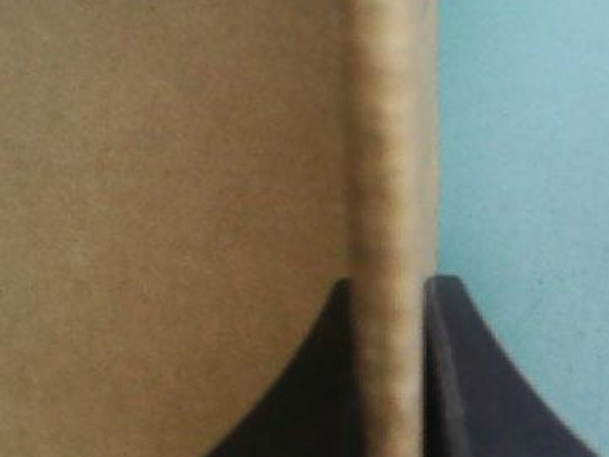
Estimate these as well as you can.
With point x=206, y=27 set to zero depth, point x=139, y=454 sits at 3.9cm.
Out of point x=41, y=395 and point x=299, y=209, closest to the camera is point x=299, y=209.
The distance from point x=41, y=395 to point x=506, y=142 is 26.5cm.
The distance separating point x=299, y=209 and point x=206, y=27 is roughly 3.9cm.
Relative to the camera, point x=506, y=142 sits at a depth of 39.5cm.
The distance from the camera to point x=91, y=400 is 18.9cm.
